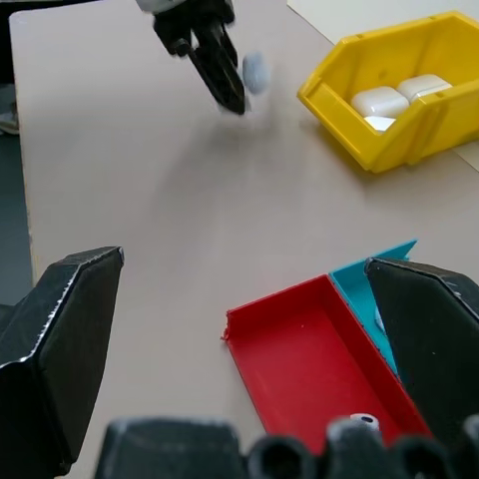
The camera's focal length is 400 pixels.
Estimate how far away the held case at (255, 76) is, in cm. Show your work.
Physical span ≈ 3.7 cm
Edge pixels: (255, 52), (255, 95)
Span in the image = 95 - 52 = 43 px
Depth = focal length · physical span / span in the image = 400 · 3.7 / 43 = 34.4 cm
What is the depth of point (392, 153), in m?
0.312
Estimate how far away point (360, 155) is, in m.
0.318
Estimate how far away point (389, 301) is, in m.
0.092
